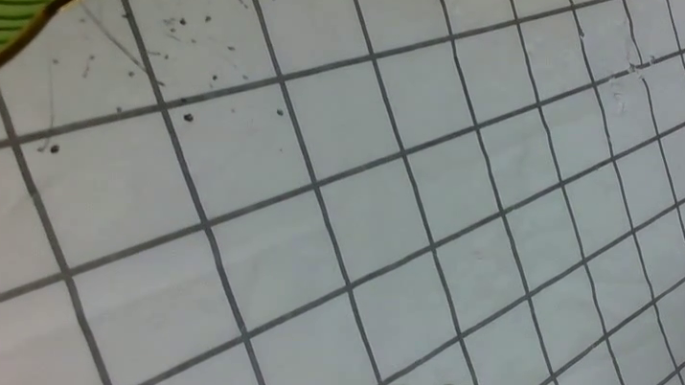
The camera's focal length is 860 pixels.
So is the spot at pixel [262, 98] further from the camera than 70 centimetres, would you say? No
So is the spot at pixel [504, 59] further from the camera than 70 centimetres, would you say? No
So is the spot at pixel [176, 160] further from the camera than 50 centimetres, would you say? No
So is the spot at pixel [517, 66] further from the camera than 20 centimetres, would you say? Yes
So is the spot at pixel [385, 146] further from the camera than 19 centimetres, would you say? Yes
